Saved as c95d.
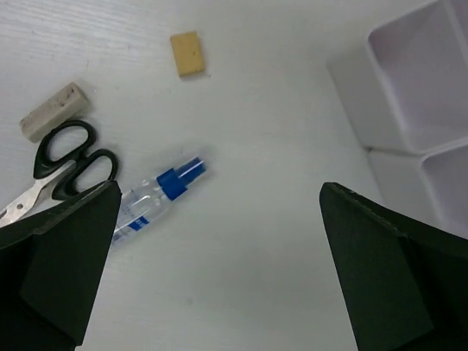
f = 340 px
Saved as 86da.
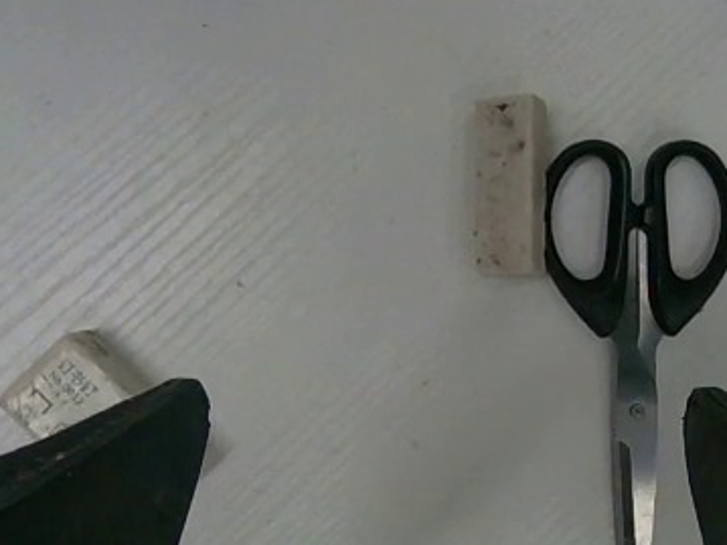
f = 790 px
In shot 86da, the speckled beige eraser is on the right.
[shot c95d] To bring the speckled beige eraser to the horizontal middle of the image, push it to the right.
